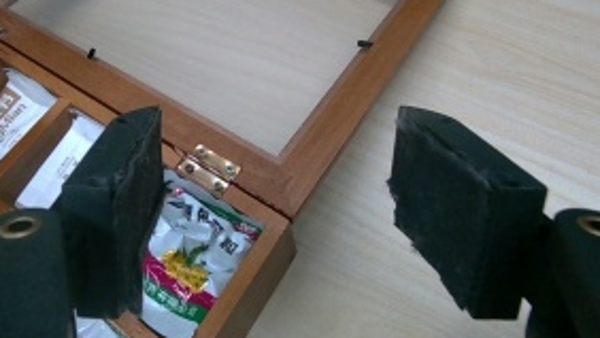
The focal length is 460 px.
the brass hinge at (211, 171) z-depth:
0.200 m
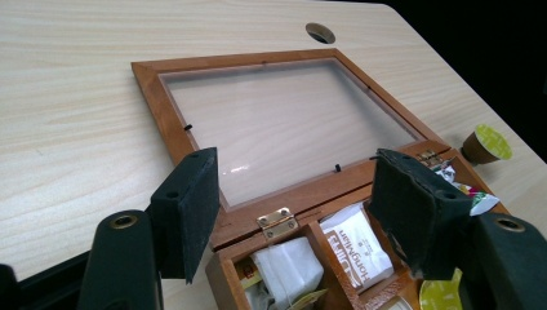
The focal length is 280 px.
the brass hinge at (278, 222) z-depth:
0.176 m
